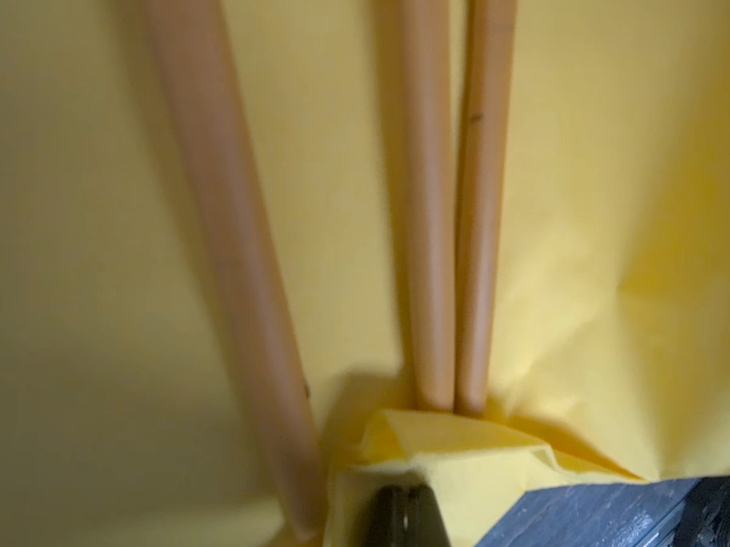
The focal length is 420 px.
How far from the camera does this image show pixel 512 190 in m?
0.08

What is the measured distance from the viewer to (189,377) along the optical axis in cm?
6.3

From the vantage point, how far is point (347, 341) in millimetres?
74

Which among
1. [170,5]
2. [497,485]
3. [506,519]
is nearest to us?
[170,5]

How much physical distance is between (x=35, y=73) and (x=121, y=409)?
0.04m

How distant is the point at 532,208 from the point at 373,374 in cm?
4.3

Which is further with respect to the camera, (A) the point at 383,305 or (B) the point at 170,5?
(A) the point at 383,305

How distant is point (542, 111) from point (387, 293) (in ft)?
0.13

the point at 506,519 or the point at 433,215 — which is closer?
the point at 433,215

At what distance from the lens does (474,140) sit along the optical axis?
2.64 inches

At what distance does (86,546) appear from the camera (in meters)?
0.07

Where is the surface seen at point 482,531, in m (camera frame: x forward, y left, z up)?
(0.105, -0.031, -0.062)

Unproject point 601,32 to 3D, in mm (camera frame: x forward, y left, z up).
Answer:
(68, -41, 39)

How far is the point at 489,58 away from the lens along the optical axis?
62 mm

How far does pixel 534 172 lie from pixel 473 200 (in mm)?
14

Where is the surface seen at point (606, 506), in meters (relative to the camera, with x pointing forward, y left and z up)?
(0.175, -0.107, -0.096)

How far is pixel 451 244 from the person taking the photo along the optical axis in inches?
2.87

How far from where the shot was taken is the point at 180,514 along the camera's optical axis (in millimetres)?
71

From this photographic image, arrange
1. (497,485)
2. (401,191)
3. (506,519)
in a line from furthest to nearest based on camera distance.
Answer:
(506,519) → (497,485) → (401,191)

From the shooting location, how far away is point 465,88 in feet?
0.21

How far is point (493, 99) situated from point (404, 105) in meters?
0.01

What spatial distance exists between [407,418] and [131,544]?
4.9 centimetres
